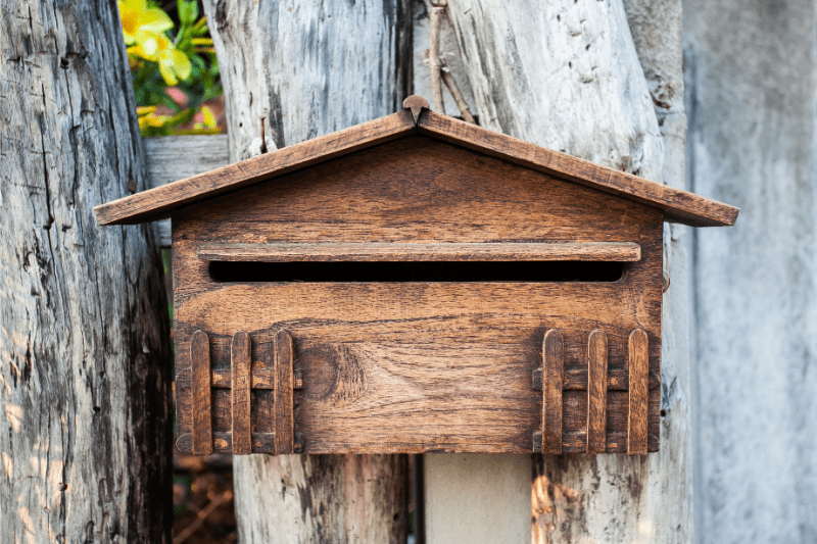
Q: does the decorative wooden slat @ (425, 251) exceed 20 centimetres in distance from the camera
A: Yes
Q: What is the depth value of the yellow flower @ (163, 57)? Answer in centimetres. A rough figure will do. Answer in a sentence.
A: The depth of the yellow flower @ (163, 57) is 60 centimetres.
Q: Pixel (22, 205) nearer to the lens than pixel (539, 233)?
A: No
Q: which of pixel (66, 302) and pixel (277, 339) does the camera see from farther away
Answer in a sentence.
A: Of pixel (66, 302) and pixel (277, 339), the camera is farther from pixel (66, 302).
